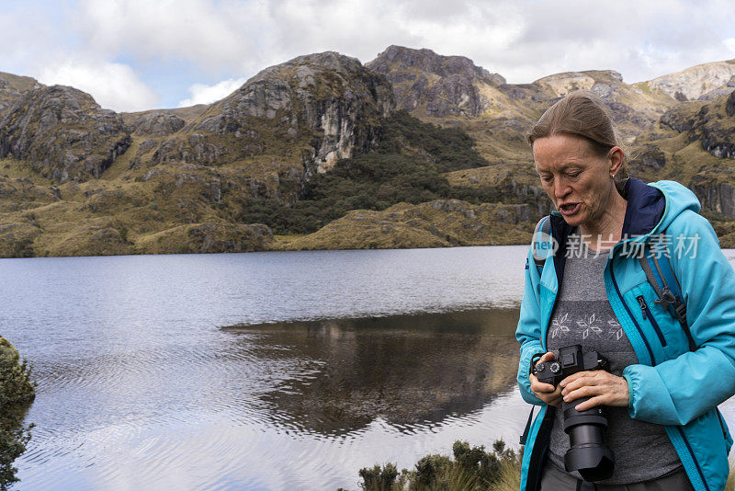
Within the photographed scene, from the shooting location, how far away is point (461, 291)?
114ft

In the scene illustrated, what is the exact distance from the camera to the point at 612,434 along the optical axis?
197 centimetres

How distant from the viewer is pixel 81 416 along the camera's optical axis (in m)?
11.3

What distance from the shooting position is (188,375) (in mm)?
14930

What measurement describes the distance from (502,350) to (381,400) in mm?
6391

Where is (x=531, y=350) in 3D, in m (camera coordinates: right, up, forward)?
(0.76, -0.49, 2.30)

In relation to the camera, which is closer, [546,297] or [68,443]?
[546,297]

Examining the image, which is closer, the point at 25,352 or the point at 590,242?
the point at 590,242

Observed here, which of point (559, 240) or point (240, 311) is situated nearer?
point (559, 240)

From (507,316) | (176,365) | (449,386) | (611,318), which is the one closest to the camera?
(611,318)

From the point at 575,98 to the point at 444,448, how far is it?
7685mm

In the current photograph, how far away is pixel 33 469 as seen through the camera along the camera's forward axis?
846 cm

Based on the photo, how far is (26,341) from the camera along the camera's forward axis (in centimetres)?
2156

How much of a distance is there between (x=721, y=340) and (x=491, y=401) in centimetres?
991

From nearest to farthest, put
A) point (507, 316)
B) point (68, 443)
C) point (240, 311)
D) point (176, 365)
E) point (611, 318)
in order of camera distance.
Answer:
point (611, 318)
point (68, 443)
point (176, 365)
point (507, 316)
point (240, 311)

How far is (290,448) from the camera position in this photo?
8945 mm

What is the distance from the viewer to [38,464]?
869cm

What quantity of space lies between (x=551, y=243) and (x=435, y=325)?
19.8 metres

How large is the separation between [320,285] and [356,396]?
3121cm

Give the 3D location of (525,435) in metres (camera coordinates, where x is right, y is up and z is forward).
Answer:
(0.79, -0.94, 2.45)

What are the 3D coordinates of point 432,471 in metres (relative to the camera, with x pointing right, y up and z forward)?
(0.77, -2.69, 5.89)

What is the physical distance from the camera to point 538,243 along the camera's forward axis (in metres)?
2.35

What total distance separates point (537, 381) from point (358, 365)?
13413 mm
